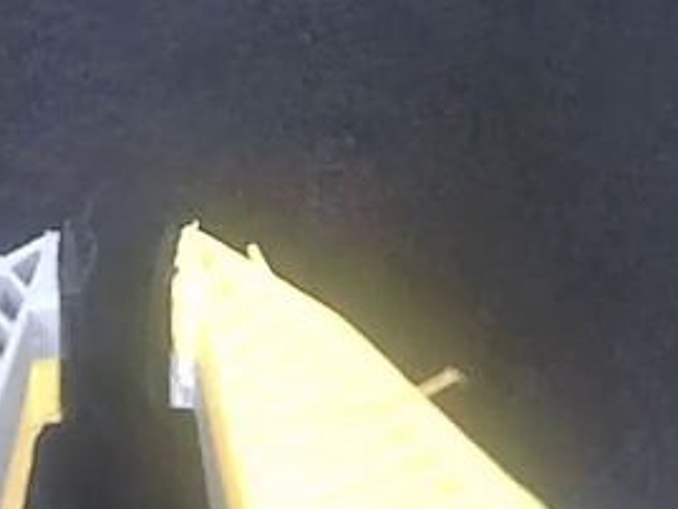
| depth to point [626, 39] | 185 mm |
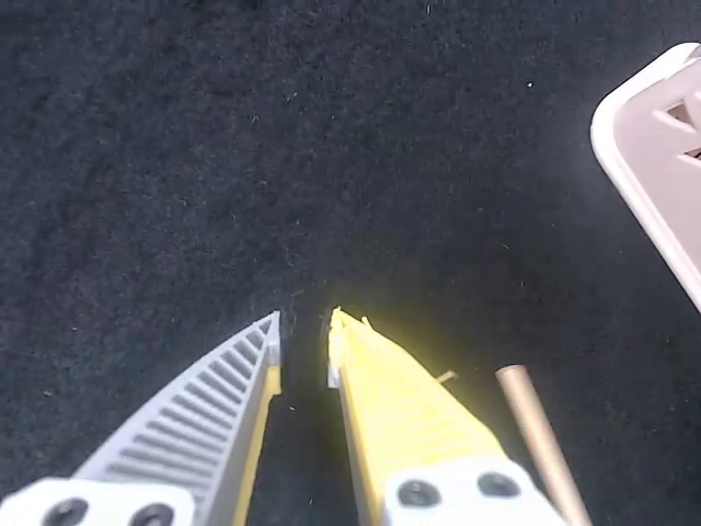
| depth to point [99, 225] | 146 mm |
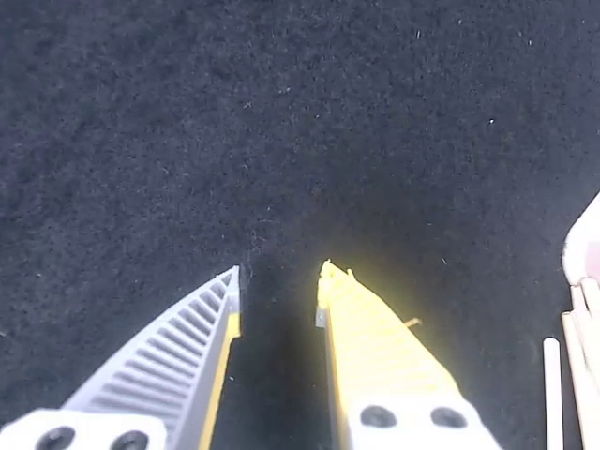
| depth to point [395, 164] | 160 mm |
